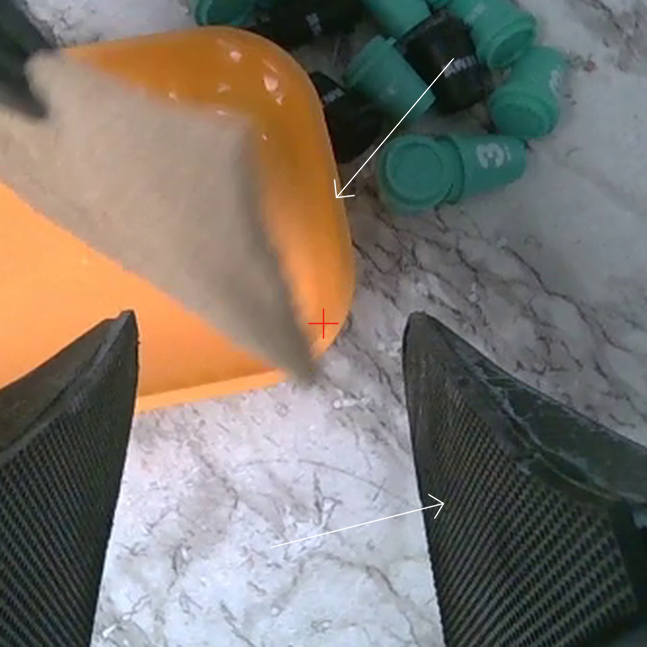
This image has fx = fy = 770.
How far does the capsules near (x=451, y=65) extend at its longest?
1.9 inches
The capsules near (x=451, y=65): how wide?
1.2 inches
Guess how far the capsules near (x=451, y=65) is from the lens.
15.1 inches
